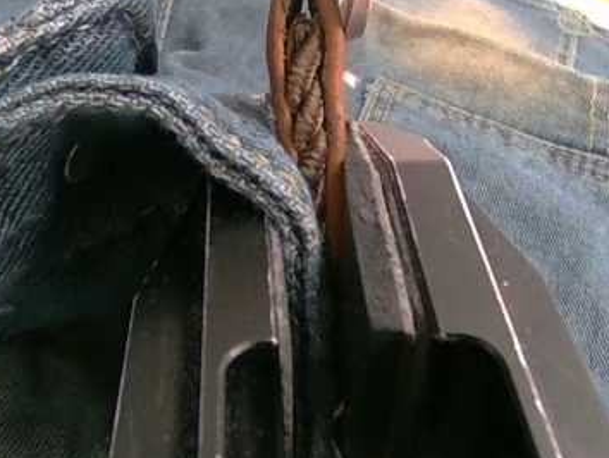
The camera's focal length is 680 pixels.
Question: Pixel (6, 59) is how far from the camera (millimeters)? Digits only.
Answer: 65

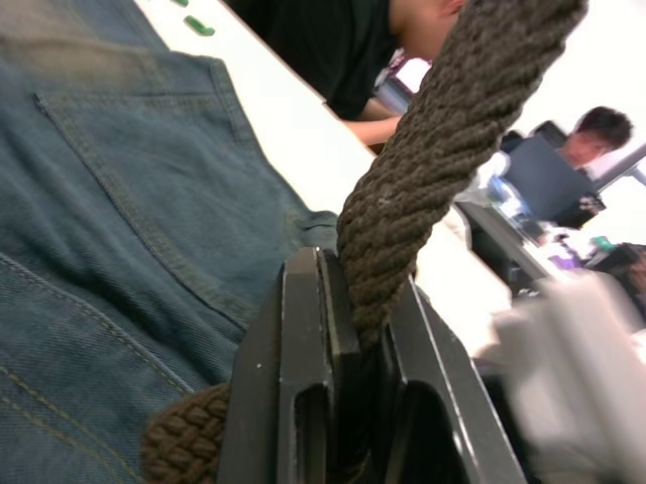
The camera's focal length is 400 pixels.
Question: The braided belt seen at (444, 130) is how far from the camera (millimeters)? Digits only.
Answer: 67

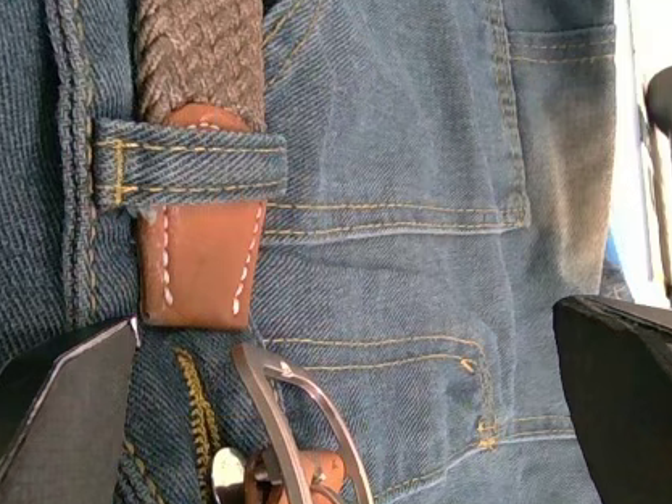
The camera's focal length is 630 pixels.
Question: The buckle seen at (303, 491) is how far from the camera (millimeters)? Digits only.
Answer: 100

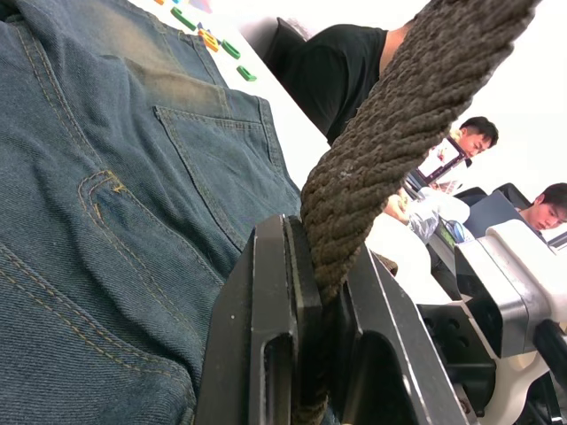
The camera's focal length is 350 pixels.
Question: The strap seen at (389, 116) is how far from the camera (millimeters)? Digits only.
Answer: 68

